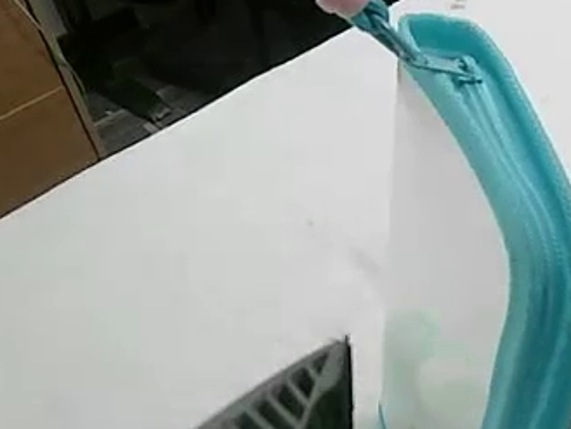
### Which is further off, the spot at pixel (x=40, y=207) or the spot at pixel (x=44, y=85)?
The farther one is the spot at pixel (x=44, y=85).

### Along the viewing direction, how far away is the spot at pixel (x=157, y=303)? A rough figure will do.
It's about 48 centimetres away.

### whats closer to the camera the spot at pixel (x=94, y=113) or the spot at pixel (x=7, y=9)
Going with the spot at pixel (x=7, y=9).

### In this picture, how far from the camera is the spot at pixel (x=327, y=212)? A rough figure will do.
Approximately 50 centimetres.

